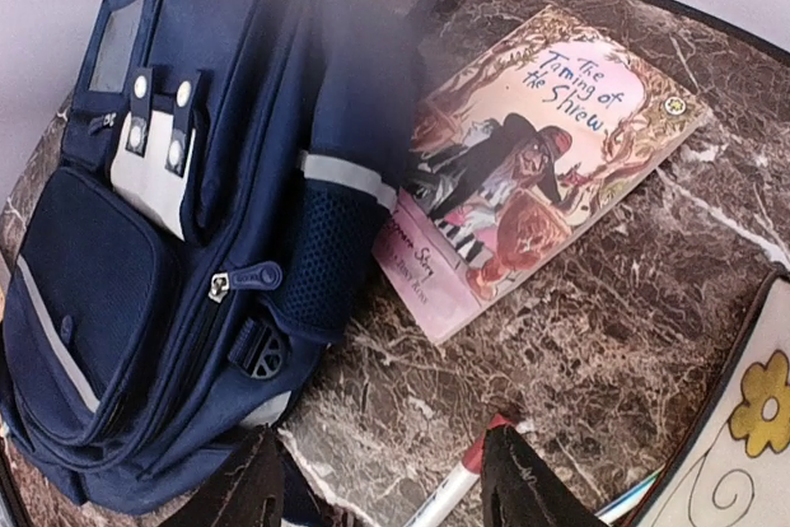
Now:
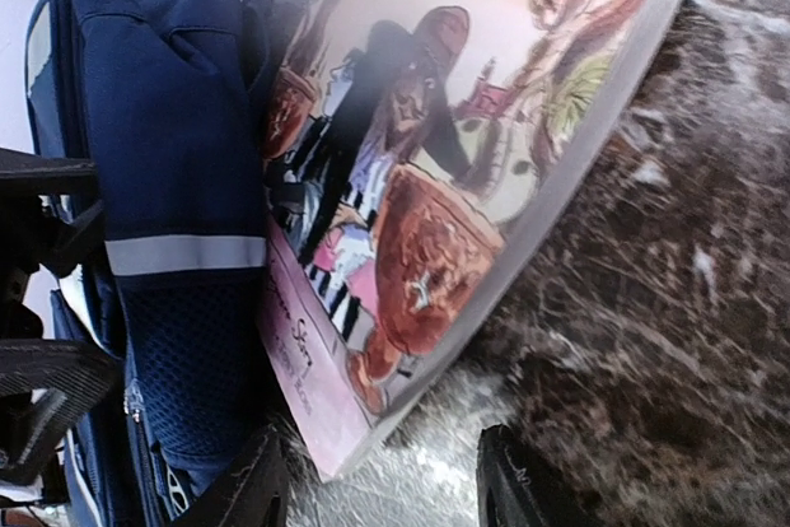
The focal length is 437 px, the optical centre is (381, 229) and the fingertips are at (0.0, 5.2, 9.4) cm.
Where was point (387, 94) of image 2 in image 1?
[516, 153]
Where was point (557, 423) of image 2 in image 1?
[564, 323]
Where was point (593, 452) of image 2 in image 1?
[579, 339]
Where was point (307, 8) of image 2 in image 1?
[456, 74]
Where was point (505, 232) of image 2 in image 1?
[573, 229]
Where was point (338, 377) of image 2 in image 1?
[458, 281]
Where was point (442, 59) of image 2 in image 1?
[554, 151]
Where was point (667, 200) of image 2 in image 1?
[625, 240]
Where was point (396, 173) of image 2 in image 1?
[518, 191]
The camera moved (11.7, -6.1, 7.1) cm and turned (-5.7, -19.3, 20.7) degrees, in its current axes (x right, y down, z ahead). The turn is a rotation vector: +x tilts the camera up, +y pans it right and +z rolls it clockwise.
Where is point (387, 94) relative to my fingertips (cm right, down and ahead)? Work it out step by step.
In image 1: (516, 153)
Lens distortion: small
With the camera's turn undone = (516, 153) rotated by (5.7, 19.3, -20.7) degrees = (652, 8)
Parallax in x = 652 − 387 = 265 px
Pixels from centre = 652 − 381 = 271 px
Depth = (focal length × move right − pixels from centre × move ahead) / parallax = (437 × 11.7 − 271 × 7.1) / 265 = (5112.9 − 1924.1) / 265 = 3188.8 / 265 = 12.0 cm
Right of the camera = (x − centre x) × depth / focal length = (387 − 381) × 12.0 / 437 = 0.2 cm
Down from the camera = (y − centre y) × depth / focal length = (94 − 229) × 12.0 / 437 = -3.7 cm
Offset = (right, down, depth) − fingertips = (0.2, -3.7, 12.0) − (0.0, 5.2, 9.4) = (0.2, -8.9, 2.6) cm
Between the fingers? no
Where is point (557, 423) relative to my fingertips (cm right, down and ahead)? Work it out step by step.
In image 1: (564, 323)
Lens distortion: too large to triangulate
Depth ≈ 8.6 cm
Right of the camera ≈ 4.0 cm
Down from the camera ≈ 4.4 cm
Offset = (right, down, depth) − fingertips = (4.0, 4.4, 8.6) − (0.0, 5.2, 9.4) = (4.0, -0.8, -0.8) cm
Between the fingers? maybe
